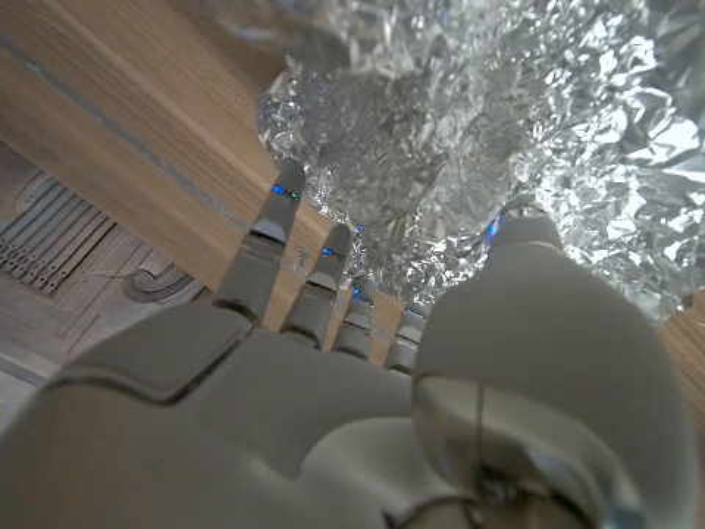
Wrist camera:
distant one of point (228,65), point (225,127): point (225,127)
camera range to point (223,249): 15 inches
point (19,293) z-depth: 18 inches
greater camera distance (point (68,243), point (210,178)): point (68,243)
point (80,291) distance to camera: 19 inches
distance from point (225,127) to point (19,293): 17 inches
